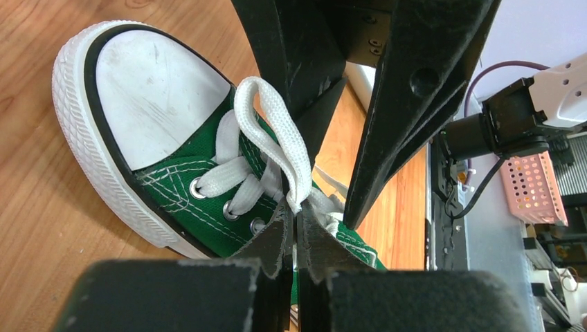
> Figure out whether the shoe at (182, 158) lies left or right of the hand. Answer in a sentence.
It's left for the shoe at (182, 158).
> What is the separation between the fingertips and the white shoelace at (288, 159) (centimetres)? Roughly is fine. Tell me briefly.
About 4 cm straight-line.
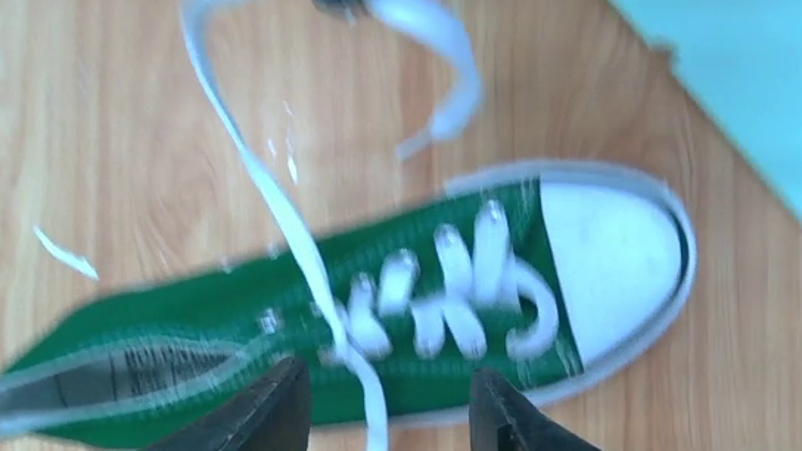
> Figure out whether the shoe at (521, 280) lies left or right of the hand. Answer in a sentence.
It's right for the shoe at (521, 280).
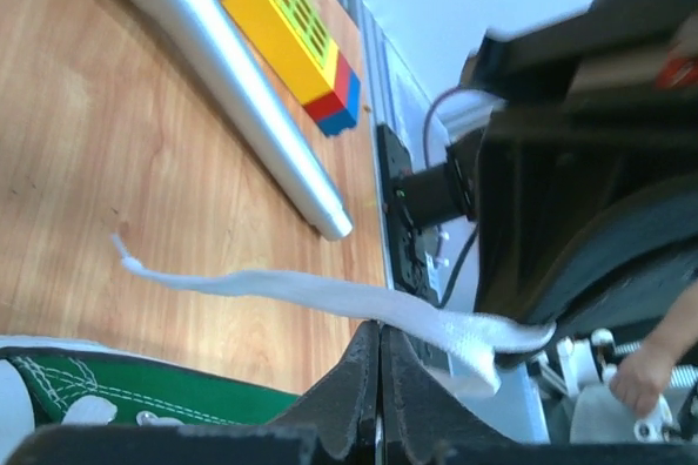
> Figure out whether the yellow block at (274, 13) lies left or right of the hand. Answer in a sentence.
It's left for the yellow block at (274, 13).
